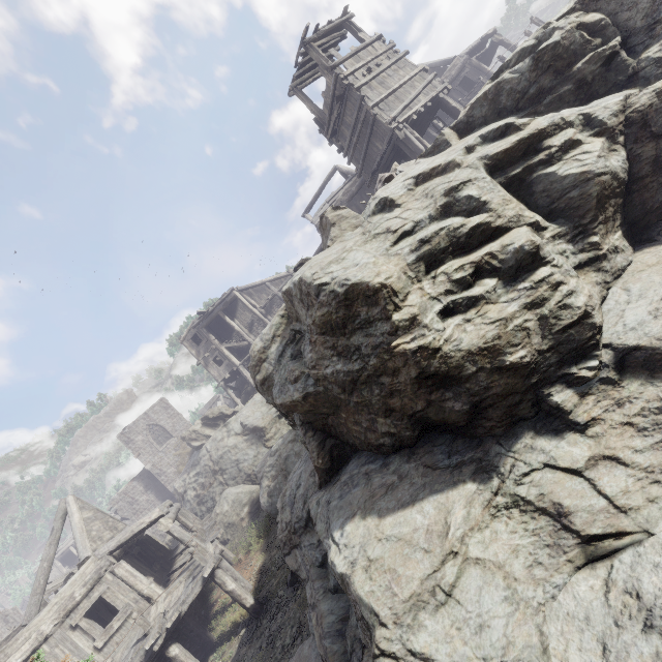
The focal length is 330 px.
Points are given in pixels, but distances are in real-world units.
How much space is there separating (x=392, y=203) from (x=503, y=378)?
3426 millimetres

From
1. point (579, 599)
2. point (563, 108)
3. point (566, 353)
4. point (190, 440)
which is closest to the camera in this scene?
point (579, 599)

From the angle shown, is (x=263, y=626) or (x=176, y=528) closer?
(x=263, y=626)

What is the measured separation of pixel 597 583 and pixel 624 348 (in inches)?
107

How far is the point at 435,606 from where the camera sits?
386 centimetres

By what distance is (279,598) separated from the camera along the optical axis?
11336 millimetres

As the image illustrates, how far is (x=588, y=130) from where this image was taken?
16.7 ft

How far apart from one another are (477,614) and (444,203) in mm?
5302

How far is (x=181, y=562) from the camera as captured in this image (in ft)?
50.1

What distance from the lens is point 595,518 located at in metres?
3.66

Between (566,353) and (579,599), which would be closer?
(579,599)

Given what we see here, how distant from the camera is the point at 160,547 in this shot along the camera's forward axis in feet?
66.7

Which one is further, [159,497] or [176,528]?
[159,497]

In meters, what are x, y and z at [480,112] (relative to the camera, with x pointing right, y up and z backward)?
(2.99, 4.38, -6.62)

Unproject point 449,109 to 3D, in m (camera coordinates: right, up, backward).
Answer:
(5.24, 9.82, -14.65)

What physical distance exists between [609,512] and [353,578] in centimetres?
319

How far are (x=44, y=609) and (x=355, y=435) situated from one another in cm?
1415

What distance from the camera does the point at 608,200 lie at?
4.88 m

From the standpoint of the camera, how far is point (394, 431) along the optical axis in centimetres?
535

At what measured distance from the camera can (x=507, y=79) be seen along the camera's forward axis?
6148mm

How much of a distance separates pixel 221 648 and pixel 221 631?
2.24 feet

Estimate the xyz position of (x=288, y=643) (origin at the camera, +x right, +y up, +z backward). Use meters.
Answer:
(-1.20, -8.71, -9.22)

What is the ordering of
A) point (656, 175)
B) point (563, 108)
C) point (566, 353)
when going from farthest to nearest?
point (563, 108) > point (656, 175) > point (566, 353)
